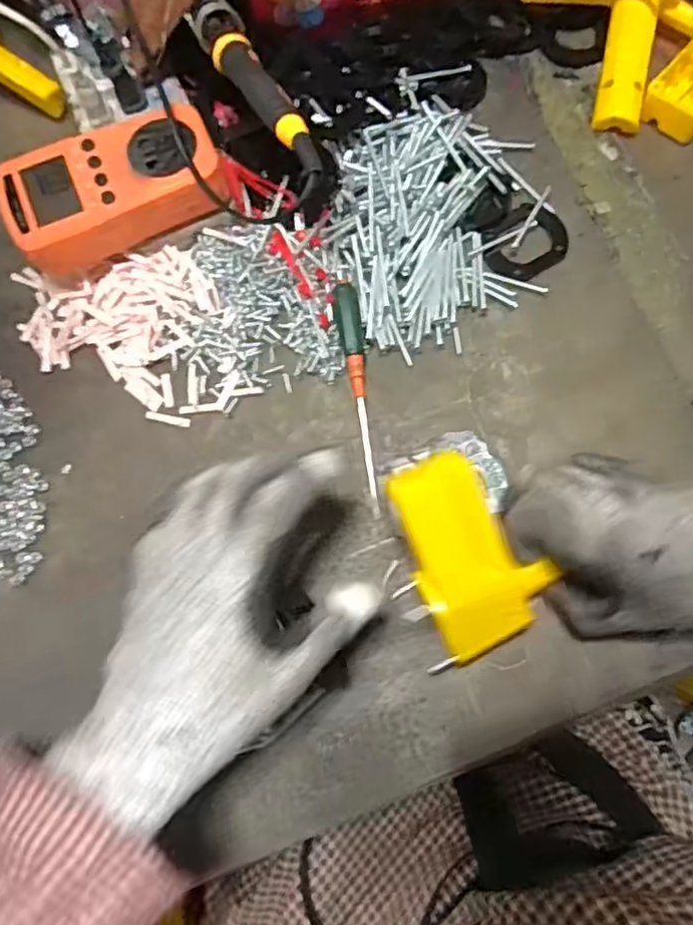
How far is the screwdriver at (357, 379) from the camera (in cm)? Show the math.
Edge pixels: (334, 284), (379, 509)
Real size parallel to the image plane ≈ 14.3 cm
Size in the image = √((379 − 334)² + (509 − 284)²) = 229 px
Focal length ≈ 630 px
Depth = focal length × real size / size in the image = 630 × 14.3 / 229 = 39.3 cm
